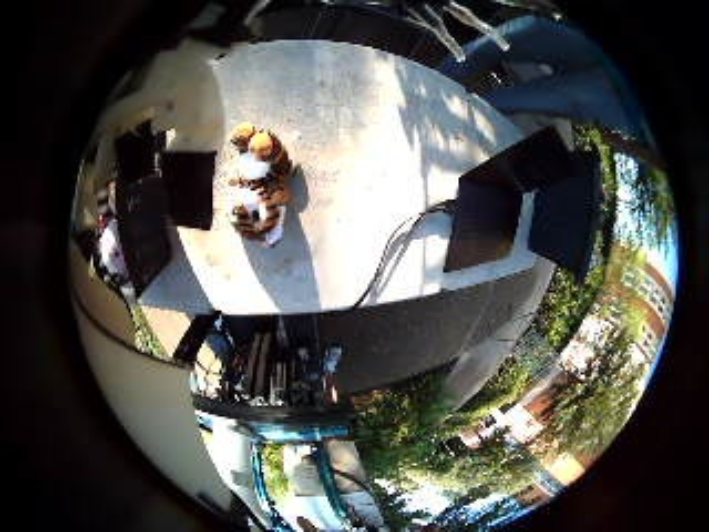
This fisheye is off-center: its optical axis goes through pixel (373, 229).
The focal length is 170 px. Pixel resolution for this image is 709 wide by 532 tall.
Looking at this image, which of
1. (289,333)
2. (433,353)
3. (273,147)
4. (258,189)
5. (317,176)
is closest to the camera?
(273,147)

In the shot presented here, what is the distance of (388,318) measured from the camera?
111.5 centimetres

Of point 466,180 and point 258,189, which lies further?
point 466,180

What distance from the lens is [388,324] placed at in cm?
113.6

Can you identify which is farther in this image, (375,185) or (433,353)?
(433,353)

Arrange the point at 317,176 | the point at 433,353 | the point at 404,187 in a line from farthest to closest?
the point at 433,353, the point at 404,187, the point at 317,176

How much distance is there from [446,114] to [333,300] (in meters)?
0.499

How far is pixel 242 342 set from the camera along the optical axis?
43.0cm

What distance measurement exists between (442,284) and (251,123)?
1.902ft

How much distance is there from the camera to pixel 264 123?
0.687 feet

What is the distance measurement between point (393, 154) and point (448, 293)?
123.0 cm

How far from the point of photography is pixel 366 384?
4.428 feet

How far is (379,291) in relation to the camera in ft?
1.279

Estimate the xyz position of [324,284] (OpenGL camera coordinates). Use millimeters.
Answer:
(-94, -84, -338)

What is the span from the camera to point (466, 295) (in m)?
1.310

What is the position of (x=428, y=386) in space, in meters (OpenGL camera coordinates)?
(0.703, -1.685, -1.521)

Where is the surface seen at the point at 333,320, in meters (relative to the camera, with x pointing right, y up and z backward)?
(-0.231, -0.481, -0.999)

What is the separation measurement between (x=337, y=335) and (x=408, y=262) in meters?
0.934

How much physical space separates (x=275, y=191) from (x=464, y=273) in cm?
52.5

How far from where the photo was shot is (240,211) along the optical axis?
18.4 centimetres

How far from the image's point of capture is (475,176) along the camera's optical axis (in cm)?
32.1

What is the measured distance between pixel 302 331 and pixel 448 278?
558mm
